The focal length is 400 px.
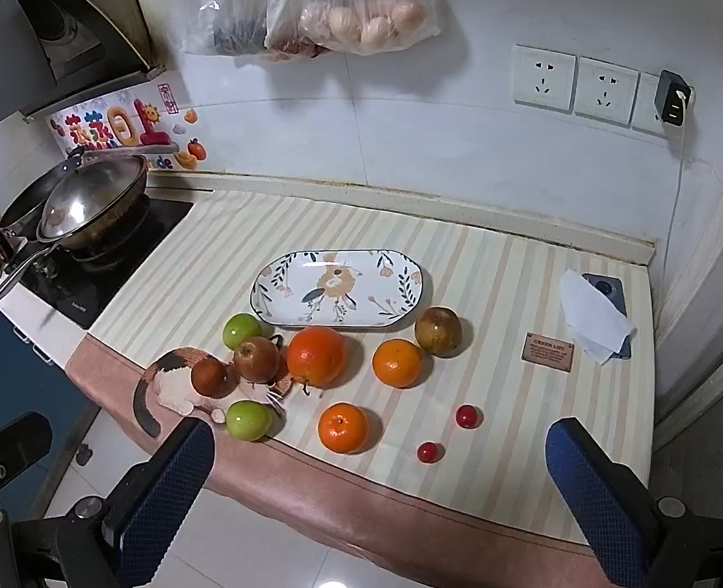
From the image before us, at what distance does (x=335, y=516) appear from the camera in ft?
1.371

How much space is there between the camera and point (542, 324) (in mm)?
548

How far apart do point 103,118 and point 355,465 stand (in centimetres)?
111.7

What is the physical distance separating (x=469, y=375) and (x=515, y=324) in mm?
110

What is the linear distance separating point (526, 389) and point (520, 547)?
0.683 feet

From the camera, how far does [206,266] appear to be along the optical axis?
0.745 metres

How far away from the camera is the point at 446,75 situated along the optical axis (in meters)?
0.523

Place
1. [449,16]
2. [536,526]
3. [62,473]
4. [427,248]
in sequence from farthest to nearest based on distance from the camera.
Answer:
[62,473] > [427,248] > [449,16] > [536,526]

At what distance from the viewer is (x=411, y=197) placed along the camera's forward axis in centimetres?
72.3

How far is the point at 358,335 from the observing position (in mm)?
585

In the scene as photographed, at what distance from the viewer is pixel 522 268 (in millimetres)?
623

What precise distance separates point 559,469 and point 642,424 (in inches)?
18.21

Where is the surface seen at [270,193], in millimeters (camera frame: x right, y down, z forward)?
(-203, -224, 863)

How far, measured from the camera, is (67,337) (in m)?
0.683

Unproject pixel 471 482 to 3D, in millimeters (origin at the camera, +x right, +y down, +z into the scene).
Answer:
(127, 220, 420)

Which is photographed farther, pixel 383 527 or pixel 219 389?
pixel 219 389

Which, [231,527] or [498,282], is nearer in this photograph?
[498,282]

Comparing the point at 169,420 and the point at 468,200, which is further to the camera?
the point at 468,200

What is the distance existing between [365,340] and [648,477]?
1.448 ft

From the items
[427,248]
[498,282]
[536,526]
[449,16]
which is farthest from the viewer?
[427,248]

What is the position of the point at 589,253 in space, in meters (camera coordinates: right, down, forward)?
(0.400, -0.074, 0.625)

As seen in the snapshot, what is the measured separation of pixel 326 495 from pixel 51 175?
51.50 inches

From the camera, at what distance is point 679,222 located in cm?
50.1
